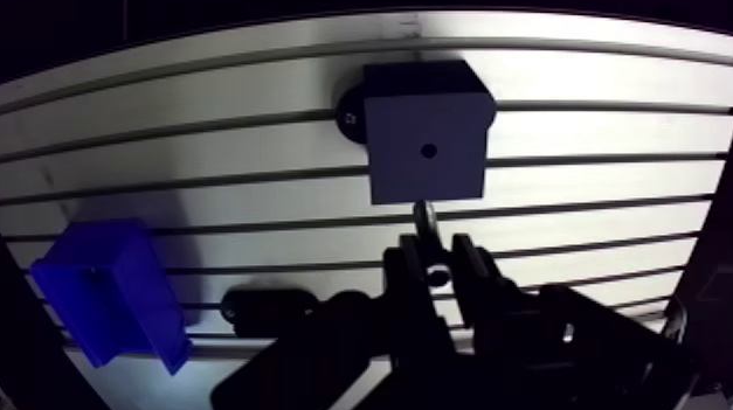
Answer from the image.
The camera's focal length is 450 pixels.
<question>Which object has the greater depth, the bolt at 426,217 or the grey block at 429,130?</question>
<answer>grey block</answer>
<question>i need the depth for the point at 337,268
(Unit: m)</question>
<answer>0.419</answer>
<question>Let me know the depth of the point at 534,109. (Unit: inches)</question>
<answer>13.0</answer>
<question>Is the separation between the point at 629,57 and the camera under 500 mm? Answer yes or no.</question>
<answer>yes</answer>
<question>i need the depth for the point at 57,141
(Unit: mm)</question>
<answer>331</answer>
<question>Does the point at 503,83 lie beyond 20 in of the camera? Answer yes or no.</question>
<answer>no</answer>
